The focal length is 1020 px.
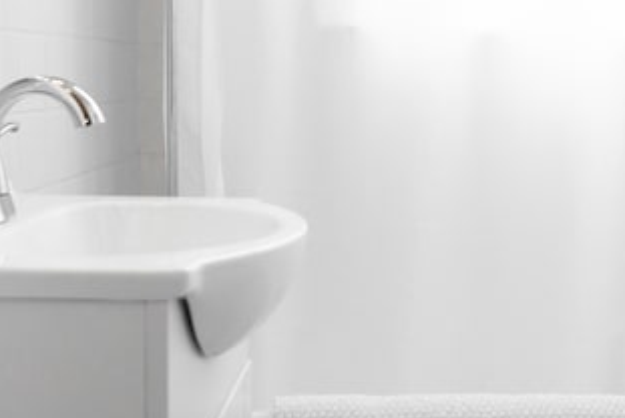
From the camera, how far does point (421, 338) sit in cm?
194

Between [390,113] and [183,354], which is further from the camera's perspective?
[390,113]

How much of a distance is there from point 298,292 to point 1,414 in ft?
3.09

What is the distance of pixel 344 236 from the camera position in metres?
1.92

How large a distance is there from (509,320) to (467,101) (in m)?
0.42

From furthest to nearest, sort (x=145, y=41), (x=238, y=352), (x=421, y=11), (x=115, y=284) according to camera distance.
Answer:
(x=145, y=41) → (x=421, y=11) → (x=238, y=352) → (x=115, y=284)

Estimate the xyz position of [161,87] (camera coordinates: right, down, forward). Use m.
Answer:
(-0.34, -0.28, 2.40)

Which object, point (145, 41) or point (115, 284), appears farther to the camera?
point (145, 41)

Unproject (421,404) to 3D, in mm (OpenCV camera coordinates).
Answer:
(172, 309, 1629)

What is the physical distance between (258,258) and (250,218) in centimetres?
31

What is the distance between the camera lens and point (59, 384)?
40.2 inches

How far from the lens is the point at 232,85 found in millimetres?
1861

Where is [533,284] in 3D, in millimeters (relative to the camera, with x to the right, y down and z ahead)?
(420, 144, 1925)

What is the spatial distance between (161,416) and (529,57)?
1.11 metres

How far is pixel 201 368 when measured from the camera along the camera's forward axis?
114 cm

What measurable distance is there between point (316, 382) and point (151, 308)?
100cm

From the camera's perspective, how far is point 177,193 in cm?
180

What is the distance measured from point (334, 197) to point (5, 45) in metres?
0.63

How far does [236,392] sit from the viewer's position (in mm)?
1405

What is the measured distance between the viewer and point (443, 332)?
1.94m

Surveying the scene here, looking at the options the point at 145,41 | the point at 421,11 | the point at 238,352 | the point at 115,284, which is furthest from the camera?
the point at 145,41

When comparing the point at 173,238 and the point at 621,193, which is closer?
the point at 173,238

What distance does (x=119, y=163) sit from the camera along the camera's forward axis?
2.29 m
